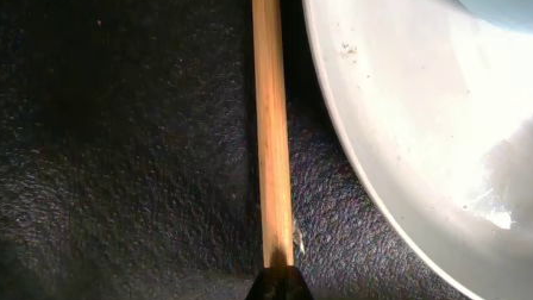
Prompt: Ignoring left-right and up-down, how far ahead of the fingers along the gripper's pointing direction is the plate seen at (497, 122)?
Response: About 0.022 meters

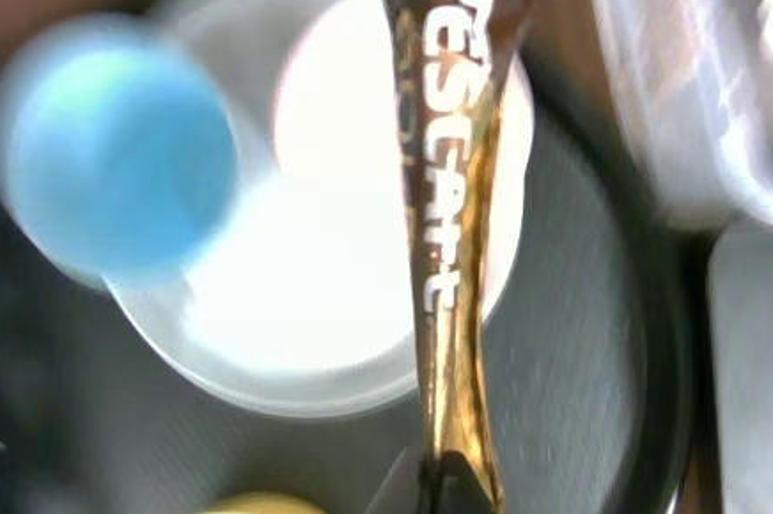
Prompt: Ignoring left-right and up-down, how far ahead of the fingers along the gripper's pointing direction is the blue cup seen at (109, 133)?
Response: About 0.114 meters

